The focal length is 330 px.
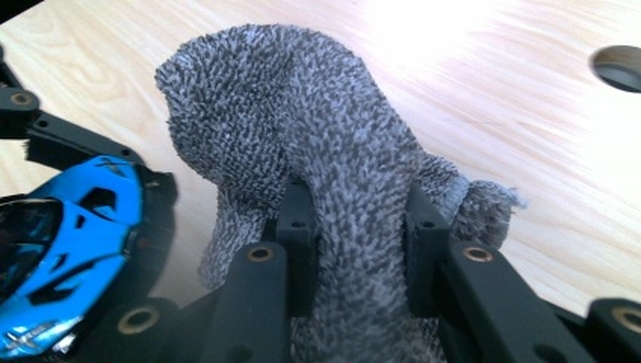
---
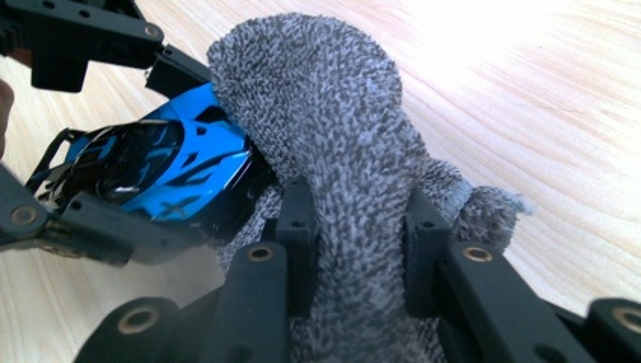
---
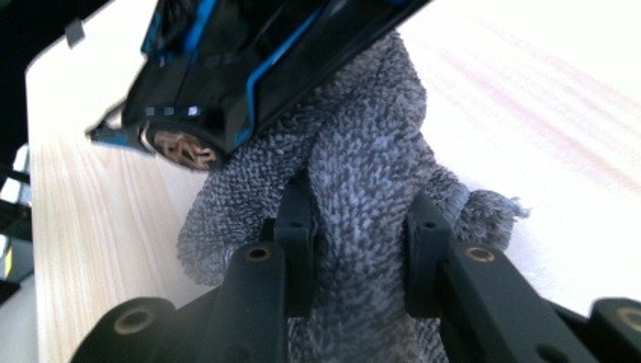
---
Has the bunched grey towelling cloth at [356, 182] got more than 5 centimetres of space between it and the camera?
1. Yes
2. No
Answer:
1
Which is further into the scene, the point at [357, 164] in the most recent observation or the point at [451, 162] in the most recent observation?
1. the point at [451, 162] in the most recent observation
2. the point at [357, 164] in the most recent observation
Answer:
1
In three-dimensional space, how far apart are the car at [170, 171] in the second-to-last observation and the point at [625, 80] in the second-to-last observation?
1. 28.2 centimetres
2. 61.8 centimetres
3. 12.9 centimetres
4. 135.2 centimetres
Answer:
1
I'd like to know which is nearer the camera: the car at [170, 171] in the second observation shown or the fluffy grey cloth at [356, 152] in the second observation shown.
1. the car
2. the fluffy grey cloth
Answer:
2
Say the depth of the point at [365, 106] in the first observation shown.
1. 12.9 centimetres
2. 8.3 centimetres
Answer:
2
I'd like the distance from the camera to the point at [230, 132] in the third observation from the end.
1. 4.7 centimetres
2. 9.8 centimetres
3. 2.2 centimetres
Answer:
2
